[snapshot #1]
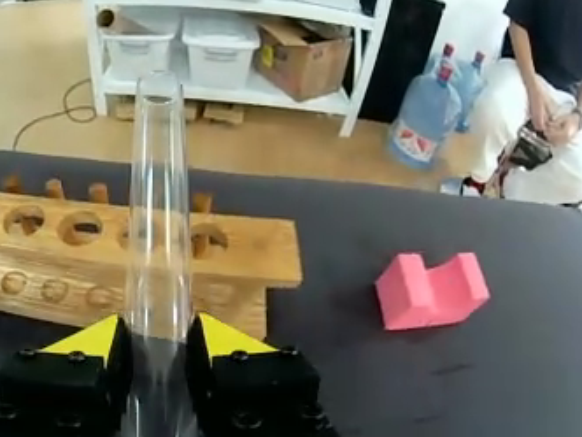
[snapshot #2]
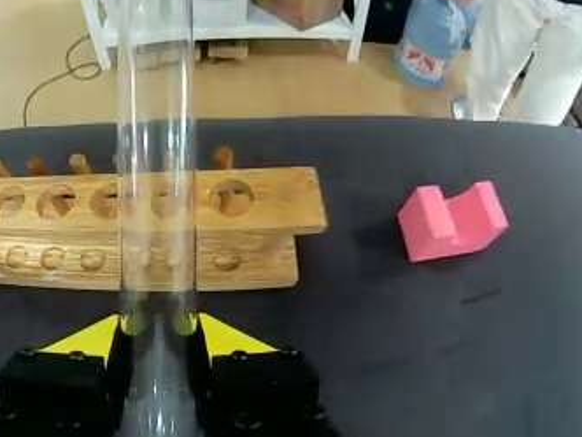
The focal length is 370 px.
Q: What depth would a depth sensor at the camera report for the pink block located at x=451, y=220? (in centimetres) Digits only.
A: 25.5
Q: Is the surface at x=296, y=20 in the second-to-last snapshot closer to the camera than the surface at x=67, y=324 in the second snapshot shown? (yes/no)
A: No.
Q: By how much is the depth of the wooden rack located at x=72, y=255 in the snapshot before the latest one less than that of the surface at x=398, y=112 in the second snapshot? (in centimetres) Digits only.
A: 135.0
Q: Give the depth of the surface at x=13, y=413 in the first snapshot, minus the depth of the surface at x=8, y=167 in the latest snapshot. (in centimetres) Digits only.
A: -20.1
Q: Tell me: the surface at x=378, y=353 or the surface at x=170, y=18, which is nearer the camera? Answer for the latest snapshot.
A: surface at x=170, y=18
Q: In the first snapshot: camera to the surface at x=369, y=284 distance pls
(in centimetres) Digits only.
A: 28.3
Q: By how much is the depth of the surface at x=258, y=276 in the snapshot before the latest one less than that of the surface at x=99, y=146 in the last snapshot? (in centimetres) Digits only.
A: 12.0
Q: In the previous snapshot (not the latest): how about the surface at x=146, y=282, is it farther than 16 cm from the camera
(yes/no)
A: No.
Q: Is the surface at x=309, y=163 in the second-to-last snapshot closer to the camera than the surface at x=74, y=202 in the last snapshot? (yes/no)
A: No.
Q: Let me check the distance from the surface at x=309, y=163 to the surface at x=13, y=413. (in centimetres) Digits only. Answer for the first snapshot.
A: 153.1
